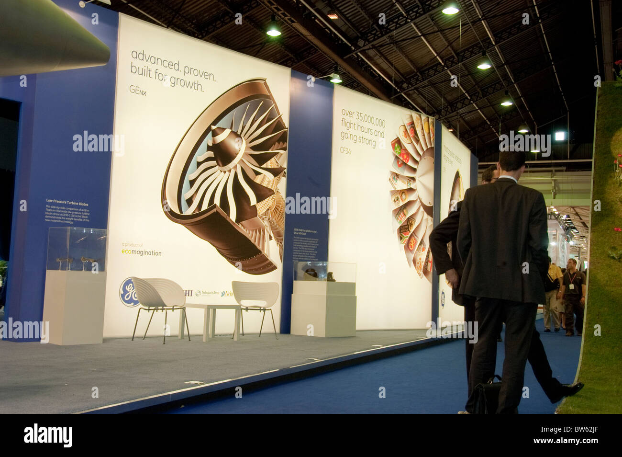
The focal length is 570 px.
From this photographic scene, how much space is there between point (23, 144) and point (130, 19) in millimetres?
2047

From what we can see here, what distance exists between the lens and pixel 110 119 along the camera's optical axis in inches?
272

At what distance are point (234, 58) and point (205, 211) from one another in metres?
2.25

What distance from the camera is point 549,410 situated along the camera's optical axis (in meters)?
3.70

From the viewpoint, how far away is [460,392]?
4324 millimetres

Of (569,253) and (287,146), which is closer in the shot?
(287,146)

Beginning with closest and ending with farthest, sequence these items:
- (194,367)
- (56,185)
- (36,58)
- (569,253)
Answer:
1. (36,58)
2. (194,367)
3. (56,185)
4. (569,253)

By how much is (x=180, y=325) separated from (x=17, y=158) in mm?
2688

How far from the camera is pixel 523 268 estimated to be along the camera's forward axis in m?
2.76

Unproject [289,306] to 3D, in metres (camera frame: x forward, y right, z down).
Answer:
(8.59, -0.32, 1.18)

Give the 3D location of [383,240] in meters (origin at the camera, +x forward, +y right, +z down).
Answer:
(10.02, 1.27, 0.21)

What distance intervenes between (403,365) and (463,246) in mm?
3198

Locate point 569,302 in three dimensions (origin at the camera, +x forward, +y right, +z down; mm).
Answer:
(10633, 4819, 1378)

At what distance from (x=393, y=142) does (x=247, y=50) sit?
184 inches

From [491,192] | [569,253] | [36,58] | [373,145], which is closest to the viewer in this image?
[36,58]

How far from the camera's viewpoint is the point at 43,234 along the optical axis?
6352 mm

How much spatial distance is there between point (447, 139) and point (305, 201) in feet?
15.2

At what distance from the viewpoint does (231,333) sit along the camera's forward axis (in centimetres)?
793

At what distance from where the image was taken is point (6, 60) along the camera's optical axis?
1.47m

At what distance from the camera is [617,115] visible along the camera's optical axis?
508cm

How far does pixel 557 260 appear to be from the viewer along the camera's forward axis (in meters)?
25.7

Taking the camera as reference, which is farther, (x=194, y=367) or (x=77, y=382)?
(x=194, y=367)
